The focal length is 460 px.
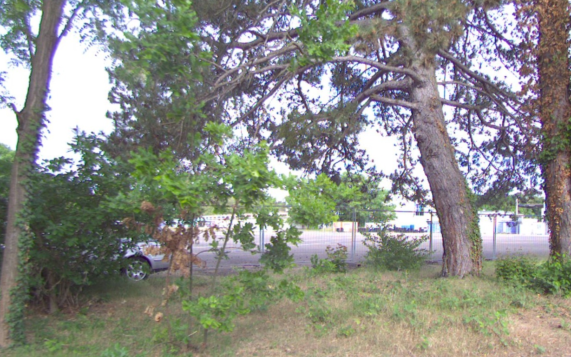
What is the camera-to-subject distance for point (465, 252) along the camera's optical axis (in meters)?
9.51

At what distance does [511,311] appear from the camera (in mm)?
6191

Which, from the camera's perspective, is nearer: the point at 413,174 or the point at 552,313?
the point at 552,313

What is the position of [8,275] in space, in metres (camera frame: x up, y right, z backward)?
(-0.96, -2.84, -4.77)

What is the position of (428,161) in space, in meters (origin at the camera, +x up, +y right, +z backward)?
(0.35, 3.15, -10.00)

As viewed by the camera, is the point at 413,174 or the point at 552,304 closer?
the point at 552,304

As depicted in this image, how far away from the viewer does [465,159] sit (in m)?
14.4

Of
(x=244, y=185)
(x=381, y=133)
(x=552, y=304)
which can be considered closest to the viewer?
(x=244, y=185)

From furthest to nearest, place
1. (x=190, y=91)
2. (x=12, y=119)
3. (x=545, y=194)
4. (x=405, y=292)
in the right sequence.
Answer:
(x=545, y=194)
(x=405, y=292)
(x=12, y=119)
(x=190, y=91)

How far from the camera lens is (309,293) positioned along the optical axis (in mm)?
7535

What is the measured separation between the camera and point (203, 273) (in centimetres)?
1191

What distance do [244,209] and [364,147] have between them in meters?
12.8

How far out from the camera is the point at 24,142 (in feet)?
16.3

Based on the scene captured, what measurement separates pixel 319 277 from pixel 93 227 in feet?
15.8

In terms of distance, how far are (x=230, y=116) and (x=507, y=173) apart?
9.01 m

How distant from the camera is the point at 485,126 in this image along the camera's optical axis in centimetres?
1380

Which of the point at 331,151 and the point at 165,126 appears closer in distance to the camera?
the point at 165,126

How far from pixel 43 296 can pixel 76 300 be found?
64 centimetres

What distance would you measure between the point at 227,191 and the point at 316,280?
18.9ft

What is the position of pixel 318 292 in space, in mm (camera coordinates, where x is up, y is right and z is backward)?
(-1836, 557, -7534)

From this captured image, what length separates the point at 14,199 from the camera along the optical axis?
192 inches

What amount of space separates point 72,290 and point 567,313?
7518 mm

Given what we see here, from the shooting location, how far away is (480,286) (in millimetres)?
7559
